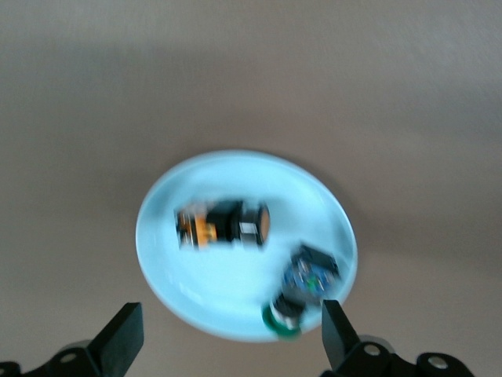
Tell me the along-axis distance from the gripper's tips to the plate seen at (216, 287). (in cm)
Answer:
12.1
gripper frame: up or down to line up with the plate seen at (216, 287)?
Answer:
down
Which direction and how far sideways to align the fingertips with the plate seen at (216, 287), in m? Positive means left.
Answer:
0.025
